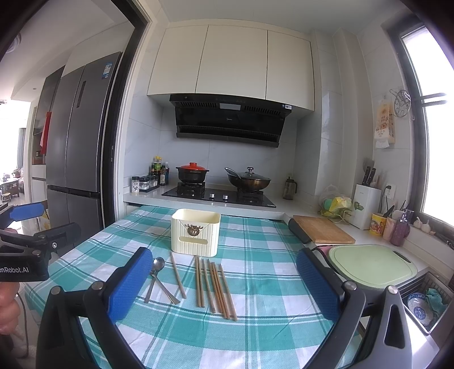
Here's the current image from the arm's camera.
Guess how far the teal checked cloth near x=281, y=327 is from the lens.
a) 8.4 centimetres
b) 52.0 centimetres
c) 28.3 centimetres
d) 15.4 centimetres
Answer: c
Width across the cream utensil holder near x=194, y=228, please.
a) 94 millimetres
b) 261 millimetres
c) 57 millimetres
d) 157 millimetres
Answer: d
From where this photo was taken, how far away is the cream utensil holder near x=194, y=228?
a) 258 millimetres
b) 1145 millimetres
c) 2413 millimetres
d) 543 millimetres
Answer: d
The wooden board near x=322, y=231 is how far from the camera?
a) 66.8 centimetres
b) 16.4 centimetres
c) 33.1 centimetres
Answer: a
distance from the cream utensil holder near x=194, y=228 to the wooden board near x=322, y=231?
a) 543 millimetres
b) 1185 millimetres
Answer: a
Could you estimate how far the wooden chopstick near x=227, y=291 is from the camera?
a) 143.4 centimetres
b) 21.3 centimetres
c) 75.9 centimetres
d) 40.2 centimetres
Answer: d
